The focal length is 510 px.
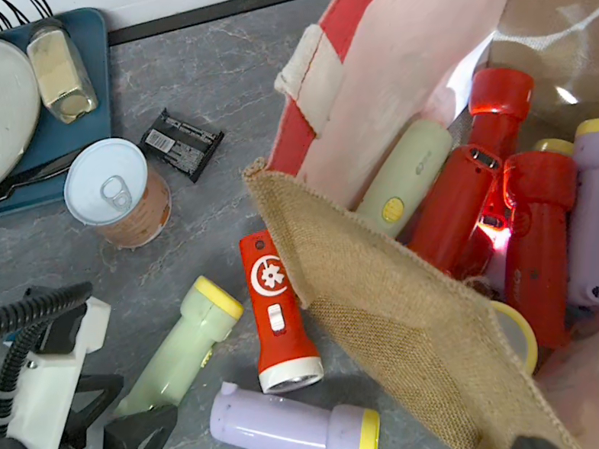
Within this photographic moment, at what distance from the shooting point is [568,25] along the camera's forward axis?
0.355 meters

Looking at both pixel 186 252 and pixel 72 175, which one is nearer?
pixel 72 175

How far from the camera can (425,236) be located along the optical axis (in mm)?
370

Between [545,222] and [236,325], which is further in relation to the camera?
[236,325]

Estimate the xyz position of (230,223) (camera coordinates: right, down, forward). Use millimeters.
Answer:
(-65, -2, 465)

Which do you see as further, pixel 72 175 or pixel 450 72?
pixel 72 175

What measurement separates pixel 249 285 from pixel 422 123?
0.178m

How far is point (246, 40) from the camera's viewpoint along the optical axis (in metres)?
0.525

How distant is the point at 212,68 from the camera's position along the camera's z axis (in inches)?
20.42

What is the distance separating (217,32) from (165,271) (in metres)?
0.246

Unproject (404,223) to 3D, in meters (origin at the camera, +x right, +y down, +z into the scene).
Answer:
(0.073, -0.002, 0.372)

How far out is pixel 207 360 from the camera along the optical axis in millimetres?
416

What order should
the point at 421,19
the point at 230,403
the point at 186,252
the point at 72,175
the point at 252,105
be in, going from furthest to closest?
the point at 252,105 > the point at 186,252 > the point at 72,175 > the point at 230,403 > the point at 421,19

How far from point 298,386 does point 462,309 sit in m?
0.240

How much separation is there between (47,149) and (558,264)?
0.466 meters

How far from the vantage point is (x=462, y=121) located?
17.57 inches

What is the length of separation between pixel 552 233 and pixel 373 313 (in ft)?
0.427

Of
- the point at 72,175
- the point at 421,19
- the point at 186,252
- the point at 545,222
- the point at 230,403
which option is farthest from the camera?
the point at 186,252

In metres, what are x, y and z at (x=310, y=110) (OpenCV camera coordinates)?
(0.004, -0.049, 0.230)

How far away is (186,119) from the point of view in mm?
504

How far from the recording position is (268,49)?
51.8 centimetres

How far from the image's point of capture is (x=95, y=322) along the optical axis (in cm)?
32.0

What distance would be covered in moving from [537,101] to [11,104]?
0.507 meters
